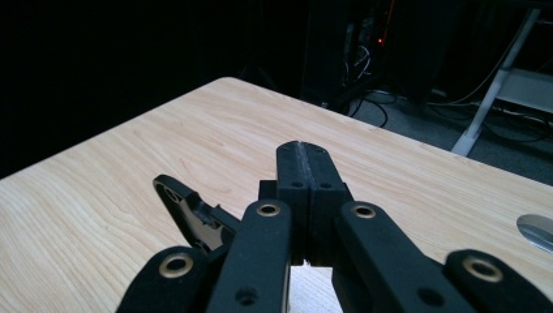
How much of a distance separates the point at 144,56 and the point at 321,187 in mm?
1102

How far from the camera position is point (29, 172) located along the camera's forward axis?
0.364 metres

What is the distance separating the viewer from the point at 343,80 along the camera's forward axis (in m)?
1.560

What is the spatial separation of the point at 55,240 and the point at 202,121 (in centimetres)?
24.4

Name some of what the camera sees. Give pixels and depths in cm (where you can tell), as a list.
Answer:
- disc (538,231): 28.8 cm
- lid (189,211)

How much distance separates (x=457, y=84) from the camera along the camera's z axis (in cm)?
156.8

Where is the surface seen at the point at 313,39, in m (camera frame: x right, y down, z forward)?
(0.187, -0.541, 1.297)

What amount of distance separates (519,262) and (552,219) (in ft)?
0.264

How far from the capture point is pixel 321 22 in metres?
1.236

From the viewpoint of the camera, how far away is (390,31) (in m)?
1.598

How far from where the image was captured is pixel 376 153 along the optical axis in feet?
1.245

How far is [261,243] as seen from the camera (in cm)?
6.0

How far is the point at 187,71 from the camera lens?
1.166m

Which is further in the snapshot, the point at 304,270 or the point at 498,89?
the point at 498,89

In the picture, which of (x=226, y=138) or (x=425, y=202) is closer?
(x=425, y=202)

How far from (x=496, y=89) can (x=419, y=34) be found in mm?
431

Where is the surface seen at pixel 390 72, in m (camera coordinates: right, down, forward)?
(0.698, -0.502, 1.665)

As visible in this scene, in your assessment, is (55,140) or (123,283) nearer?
(123,283)
